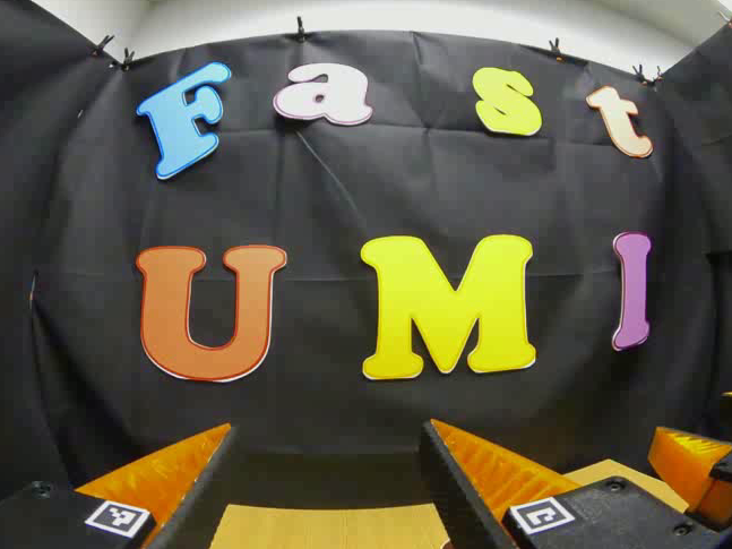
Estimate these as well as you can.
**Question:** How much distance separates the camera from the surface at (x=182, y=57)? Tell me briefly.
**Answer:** Somewhere near 67.9 centimeters.

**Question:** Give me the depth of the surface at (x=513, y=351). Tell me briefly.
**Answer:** Somewhere near 65.0 centimeters.

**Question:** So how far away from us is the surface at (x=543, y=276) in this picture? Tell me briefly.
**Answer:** Roughly 67.0 centimeters.

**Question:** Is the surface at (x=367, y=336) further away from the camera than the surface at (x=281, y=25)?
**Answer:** nope

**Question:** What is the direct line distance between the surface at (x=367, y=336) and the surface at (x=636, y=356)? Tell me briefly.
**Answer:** Just about 65.3 centimeters.

